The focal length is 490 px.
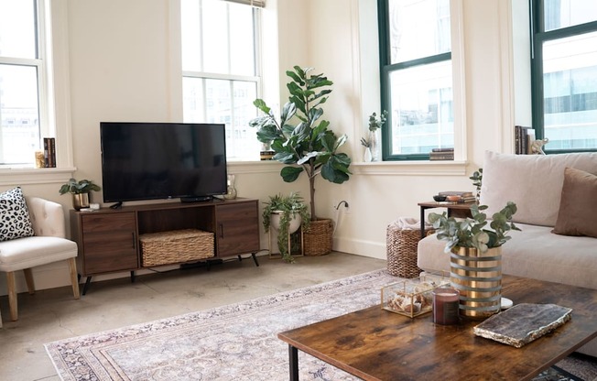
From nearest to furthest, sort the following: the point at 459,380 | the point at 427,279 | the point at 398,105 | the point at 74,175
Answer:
the point at 459,380
the point at 427,279
the point at 74,175
the point at 398,105

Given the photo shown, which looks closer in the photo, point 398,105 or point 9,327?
point 9,327

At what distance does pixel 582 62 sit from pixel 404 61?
1.57 meters

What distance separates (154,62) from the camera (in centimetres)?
435

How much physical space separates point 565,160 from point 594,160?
16 centimetres

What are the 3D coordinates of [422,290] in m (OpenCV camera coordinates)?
(0.45, 0.36, 1.77)

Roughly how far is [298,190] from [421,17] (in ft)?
6.89

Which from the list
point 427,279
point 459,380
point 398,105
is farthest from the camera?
point 398,105

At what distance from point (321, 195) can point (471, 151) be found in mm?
1833

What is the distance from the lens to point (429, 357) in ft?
4.42

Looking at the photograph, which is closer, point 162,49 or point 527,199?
point 527,199

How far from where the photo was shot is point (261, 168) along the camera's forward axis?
4.99 meters

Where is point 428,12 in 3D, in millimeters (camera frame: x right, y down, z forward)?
(1194, -1630, 4473)

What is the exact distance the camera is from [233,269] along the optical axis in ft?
14.4

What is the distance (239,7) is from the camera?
5.13 meters

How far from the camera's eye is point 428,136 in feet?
14.9

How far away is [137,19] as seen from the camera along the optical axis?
14.0ft

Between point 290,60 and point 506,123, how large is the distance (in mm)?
2413

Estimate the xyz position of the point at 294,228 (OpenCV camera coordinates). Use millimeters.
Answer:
(-40, 367, 4719)

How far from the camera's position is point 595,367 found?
212 cm

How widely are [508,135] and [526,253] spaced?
1470 millimetres

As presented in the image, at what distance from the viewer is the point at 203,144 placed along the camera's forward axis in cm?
436

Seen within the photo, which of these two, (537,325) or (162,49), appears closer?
(537,325)
